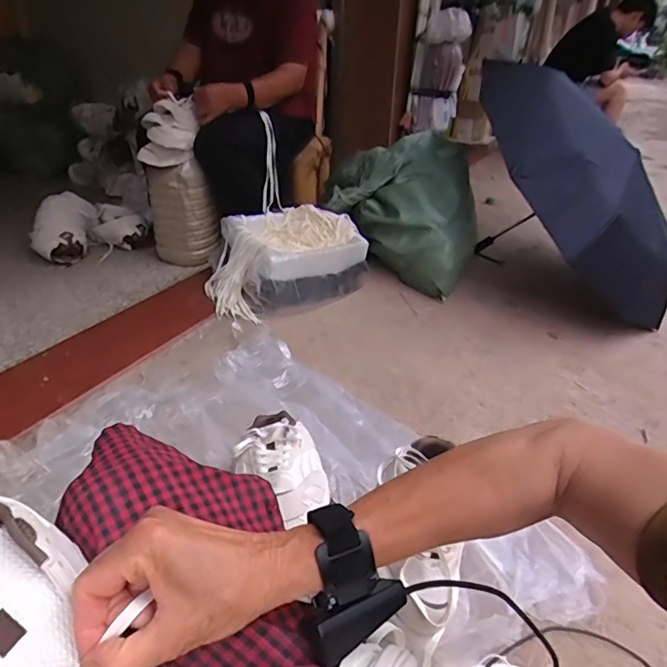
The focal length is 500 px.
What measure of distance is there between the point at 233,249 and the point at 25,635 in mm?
1106

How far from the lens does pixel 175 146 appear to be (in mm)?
1306

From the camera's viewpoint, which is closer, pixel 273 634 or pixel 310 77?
pixel 273 634

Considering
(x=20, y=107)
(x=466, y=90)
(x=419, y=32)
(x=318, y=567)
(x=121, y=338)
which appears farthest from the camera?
(x=466, y=90)

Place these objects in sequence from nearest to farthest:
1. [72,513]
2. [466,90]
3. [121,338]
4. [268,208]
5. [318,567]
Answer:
[318,567] → [72,513] → [121,338] → [268,208] → [466,90]

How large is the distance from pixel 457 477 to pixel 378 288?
3.801 feet

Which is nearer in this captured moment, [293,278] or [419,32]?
[293,278]

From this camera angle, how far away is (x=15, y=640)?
284 millimetres

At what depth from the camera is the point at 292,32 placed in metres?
1.45

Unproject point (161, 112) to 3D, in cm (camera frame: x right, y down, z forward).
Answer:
(-44.0, -56.6, 128.8)

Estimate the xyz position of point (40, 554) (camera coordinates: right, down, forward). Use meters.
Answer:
(-0.179, 0.135, 0.307)

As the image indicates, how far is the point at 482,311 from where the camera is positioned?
152.8 centimetres

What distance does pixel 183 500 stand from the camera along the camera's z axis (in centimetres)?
37.5

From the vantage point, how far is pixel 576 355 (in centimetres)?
138.6

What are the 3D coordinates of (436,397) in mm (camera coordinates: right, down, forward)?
(240, 149, 1175)

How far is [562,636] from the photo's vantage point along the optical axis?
0.76m

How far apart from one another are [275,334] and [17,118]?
1.75m

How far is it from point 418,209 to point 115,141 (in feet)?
4.58

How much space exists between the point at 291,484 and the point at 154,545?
0.47 meters

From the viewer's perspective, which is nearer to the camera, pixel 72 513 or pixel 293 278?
pixel 72 513

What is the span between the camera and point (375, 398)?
115.3 cm

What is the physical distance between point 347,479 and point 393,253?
776 millimetres

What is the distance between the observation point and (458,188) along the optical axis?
4.714 feet
